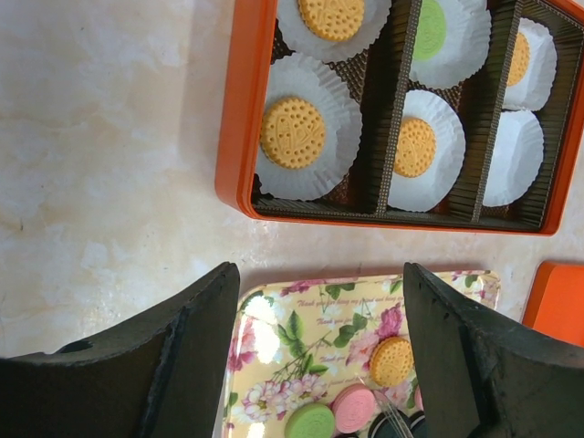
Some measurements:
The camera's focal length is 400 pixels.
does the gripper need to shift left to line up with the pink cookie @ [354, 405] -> No.
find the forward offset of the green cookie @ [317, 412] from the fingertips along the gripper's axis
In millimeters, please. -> Around 8 mm.
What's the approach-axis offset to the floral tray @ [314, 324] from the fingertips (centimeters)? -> Around 6.2 cm.
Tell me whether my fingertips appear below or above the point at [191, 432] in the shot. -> Above.
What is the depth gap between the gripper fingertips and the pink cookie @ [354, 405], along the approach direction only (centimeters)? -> Around 1.9 cm.
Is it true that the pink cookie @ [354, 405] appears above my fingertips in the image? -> No.
